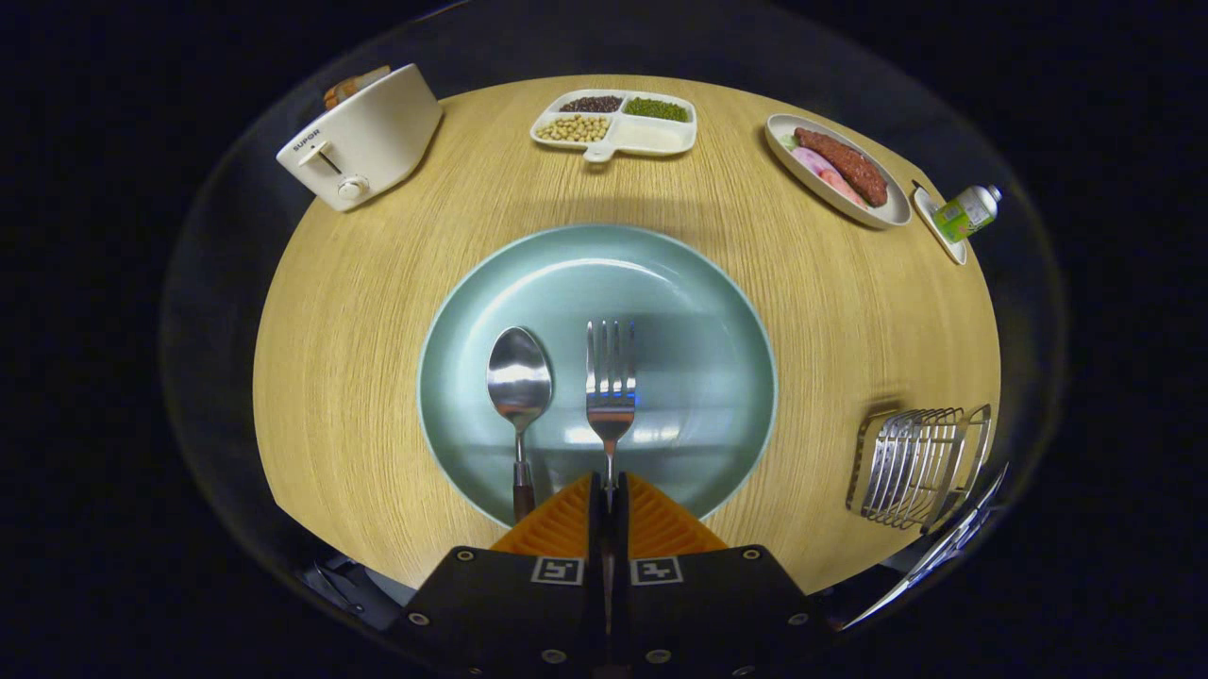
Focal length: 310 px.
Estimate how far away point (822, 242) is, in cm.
21.5
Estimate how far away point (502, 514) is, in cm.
15.2
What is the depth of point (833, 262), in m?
0.211
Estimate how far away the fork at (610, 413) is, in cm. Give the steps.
Actual size: about 2.6 cm
Opposite edges: (586, 413), (633, 413)
Apparent size = 633 - 586 = 47 px
Depth = focal length * actual size / apparent size = 310 * 2.6 / 47 = 17.1 cm
